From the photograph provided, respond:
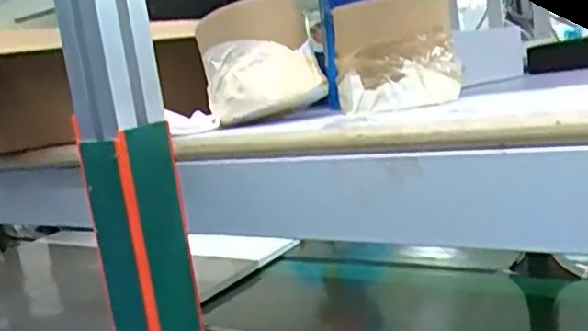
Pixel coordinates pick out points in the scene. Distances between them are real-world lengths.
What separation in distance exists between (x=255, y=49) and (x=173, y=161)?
0.096m

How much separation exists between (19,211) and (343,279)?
4.164 feet

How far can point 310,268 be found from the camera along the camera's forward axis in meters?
1.727

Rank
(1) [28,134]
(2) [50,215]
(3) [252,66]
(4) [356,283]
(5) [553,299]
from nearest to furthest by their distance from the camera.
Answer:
(3) [252,66]
(1) [28,134]
(2) [50,215]
(5) [553,299]
(4) [356,283]

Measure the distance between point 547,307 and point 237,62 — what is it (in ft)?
3.351

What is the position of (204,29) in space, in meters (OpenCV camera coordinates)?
(-0.064, -0.097, 0.446)

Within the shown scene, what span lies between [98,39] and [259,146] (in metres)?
0.117

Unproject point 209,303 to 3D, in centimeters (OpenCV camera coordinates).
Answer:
(-18.0, 29.3, 132.1)

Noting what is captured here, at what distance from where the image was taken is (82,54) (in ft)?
1.243

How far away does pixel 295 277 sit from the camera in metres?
1.717

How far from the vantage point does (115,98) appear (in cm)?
37.8

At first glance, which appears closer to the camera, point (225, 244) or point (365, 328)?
point (225, 244)

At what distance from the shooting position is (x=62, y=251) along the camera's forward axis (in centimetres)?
203.2

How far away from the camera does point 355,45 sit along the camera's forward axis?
16.92 inches

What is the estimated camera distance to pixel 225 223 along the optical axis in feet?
1.349

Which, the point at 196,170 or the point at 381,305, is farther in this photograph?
the point at 381,305

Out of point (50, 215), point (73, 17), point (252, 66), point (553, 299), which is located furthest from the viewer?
point (553, 299)

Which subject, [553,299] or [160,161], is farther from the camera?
[553,299]

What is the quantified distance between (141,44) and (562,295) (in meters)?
1.082

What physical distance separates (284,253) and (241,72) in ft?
3.849

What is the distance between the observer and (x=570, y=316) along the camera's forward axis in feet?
4.125

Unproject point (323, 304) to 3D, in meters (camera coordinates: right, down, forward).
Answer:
(0.089, 0.414, 1.853)

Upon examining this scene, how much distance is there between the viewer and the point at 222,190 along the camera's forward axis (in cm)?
39.8
